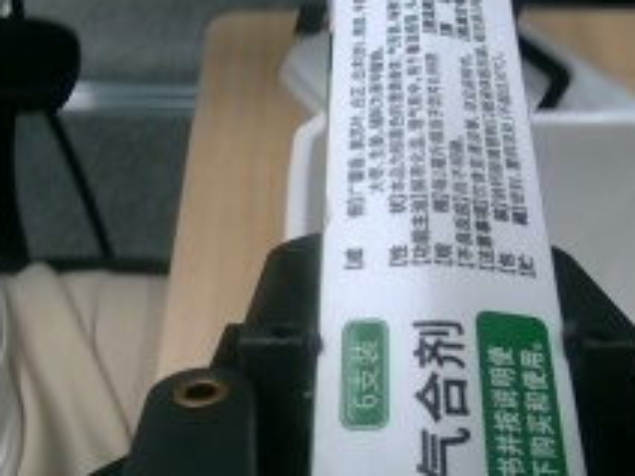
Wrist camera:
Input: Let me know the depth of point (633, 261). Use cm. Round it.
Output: Roughly 31 cm.
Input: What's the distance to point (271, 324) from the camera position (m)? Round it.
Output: Estimated at 0.08 m.
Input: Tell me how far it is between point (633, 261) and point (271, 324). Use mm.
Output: Close to 284 mm.
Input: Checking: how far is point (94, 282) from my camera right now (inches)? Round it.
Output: Roughly 17 in.
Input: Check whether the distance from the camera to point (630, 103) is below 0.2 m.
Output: No.
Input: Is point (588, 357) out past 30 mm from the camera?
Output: Yes.
